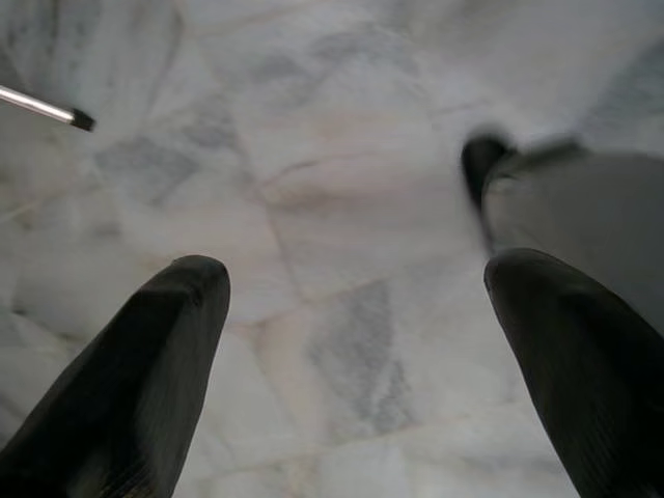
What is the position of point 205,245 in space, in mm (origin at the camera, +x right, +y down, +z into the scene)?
(-210, -6, 676)

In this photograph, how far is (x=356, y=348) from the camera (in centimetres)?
64.8

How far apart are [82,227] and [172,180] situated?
10.00 inches

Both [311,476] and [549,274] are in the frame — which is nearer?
[549,274]

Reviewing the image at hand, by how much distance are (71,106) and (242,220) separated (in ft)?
1.227

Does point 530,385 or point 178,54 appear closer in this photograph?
point 530,385

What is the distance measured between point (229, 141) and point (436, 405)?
1.659 feet

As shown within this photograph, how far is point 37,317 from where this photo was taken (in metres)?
0.842

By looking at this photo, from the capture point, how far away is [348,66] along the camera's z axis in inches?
22.26

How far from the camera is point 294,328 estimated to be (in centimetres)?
66.6

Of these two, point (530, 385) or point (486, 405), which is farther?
point (486, 405)

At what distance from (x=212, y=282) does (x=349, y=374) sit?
0.604 m

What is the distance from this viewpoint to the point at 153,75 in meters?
0.638

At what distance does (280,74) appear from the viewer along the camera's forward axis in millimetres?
589

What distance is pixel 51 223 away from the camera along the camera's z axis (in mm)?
803

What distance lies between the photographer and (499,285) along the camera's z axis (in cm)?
9.7

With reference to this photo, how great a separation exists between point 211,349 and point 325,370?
0.609m

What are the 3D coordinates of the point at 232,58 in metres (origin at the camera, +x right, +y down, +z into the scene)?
(-0.148, -0.275, 0.600)

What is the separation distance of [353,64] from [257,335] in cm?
43.5

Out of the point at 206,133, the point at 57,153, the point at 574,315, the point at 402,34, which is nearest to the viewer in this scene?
the point at 574,315

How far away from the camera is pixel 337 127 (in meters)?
0.586

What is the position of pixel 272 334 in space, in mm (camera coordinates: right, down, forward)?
(-103, 138, 678)

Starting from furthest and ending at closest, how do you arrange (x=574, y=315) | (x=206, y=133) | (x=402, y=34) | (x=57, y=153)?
1. (x=57, y=153)
2. (x=206, y=133)
3. (x=402, y=34)
4. (x=574, y=315)
